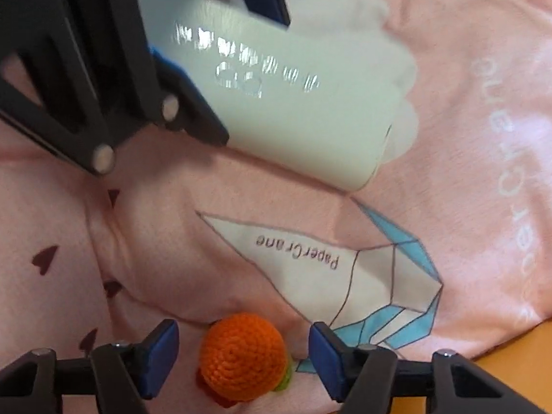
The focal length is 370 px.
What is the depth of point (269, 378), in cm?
16.1
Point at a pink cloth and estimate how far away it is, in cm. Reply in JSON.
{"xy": [497, 221], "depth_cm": 17.0}
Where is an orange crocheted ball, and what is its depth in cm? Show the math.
Position in the image: (244, 357)
Edges: (202, 376), (282, 338)
Span in the image = √((282 − 202)² + (376 − 338)²) = 89 px
Physical span ≈ 4.2 cm
Distance = focal length × physical span ÷ span in the image = 370 × 4.2 ÷ 89 = 17.5 cm
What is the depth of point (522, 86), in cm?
15.9
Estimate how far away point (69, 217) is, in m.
0.153
